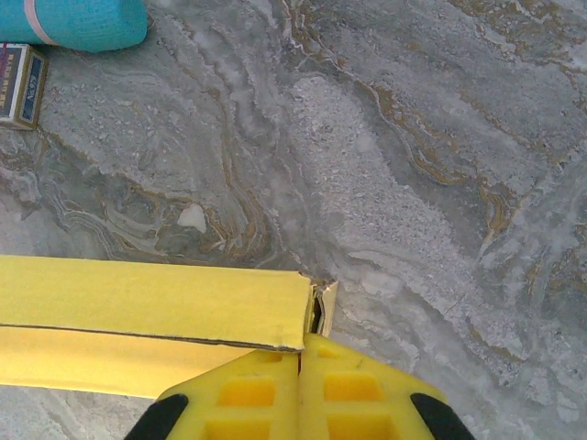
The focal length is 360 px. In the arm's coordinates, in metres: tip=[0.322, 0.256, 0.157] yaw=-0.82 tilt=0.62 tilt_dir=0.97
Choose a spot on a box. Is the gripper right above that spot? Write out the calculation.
Box: pixel (23, 64)
Going straight down, the gripper lands at: (330, 310)
Gap right in the image ≈ -0.218 m
Gap up in the image ≈ 0.179 m
Image right, in the arm's axes = (cos(yaw), sin(yaw)) = (cos(-0.82), sin(-0.82)) = (0.682, -0.731)
Image up, in the arm's axes = (-sin(yaw), cos(yaw)) = (0.731, 0.682)
Move = gap right · image right + gap up · image up = -0.218 · (0.682, -0.731) + 0.179 · (0.731, 0.682) = (-0.018, 0.281) m
New position = tip + move = (0.322, 0.256) + (-0.018, 0.281) = (0.304, 0.537) m
Length of the move = √((-0.018)² + 0.281²) = 0.282 m
Lined up (within 0.02 m)? 0.282 ≥ 0.02, so no
